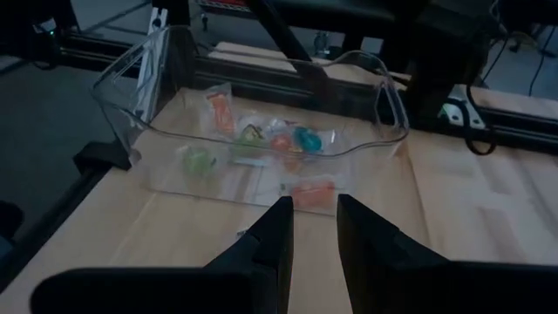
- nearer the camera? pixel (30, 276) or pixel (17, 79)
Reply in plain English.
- Between pixel (30, 276) and pixel (17, 79), the one more in the foreground is pixel (30, 276).
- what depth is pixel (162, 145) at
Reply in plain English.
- Pixel (162, 145) has a depth from the camera of 0.33 metres.
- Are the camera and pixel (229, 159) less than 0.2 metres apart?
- no
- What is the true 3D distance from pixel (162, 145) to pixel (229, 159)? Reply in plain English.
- The real-world distance between pixel (162, 145) and pixel (229, 159) is approximately 0.08 metres.
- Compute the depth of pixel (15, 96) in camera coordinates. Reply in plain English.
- In this image, the depth of pixel (15, 96) is roughly 1.62 metres.
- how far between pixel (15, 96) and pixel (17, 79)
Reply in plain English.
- Straight-line distance, pixel (15, 96) to pixel (17, 79): 0.20 metres.
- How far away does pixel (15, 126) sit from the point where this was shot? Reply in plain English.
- The image puts pixel (15, 126) at a depth of 1.43 metres.
